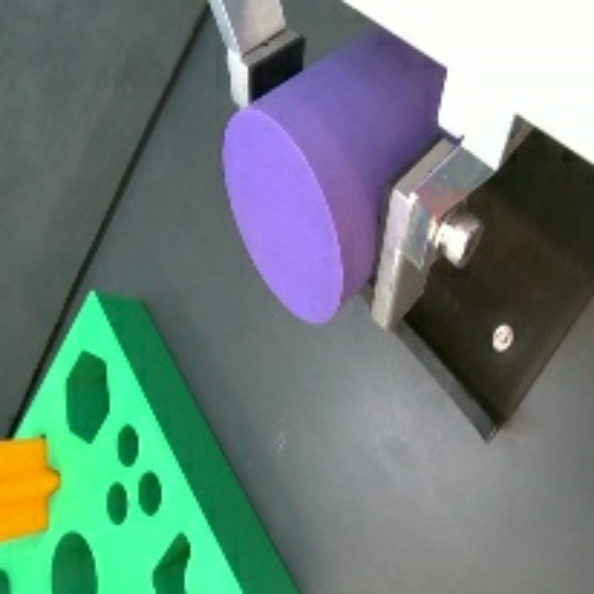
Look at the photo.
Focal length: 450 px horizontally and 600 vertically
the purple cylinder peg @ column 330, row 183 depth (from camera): 12 cm
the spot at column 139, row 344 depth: 34 cm
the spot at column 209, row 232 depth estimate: 36 cm
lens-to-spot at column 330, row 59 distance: 14 cm
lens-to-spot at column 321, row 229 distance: 12 cm
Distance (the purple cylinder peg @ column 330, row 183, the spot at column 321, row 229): 1 cm
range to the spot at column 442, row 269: 27 cm
